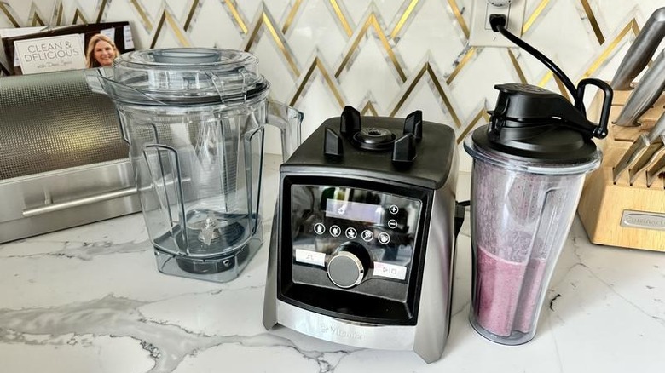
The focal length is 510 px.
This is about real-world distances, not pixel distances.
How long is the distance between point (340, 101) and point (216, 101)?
0.40 meters

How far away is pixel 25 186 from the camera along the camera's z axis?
30.4 inches

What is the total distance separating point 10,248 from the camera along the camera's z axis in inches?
31.0

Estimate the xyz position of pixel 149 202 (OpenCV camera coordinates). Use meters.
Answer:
(-0.27, 0.02, 0.74)

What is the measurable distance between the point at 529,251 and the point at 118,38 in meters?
0.87

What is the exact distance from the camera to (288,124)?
2.37ft

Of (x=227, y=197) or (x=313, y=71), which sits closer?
(x=227, y=197)

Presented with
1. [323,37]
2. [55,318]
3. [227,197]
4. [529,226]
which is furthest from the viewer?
[323,37]

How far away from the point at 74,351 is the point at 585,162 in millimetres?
584

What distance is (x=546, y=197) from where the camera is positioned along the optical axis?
52 centimetres

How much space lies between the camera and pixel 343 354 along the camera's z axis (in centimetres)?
57

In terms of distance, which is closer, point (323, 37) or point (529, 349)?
point (529, 349)

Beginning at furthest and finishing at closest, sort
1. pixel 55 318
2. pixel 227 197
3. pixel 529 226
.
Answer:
1. pixel 227 197
2. pixel 55 318
3. pixel 529 226

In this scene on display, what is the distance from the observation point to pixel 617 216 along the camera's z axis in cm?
75

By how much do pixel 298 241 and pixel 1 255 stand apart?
512 millimetres

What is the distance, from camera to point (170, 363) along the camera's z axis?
56cm

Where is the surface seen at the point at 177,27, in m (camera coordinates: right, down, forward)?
(-0.31, -0.32, 1.01)

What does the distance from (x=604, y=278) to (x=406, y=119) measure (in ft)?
1.20

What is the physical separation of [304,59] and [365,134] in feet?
1.45

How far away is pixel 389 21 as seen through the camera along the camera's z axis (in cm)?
91

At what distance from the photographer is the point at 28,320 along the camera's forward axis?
63cm

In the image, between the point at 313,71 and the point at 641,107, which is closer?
the point at 641,107

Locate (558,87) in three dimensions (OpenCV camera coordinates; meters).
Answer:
(0.40, -0.17, 0.89)
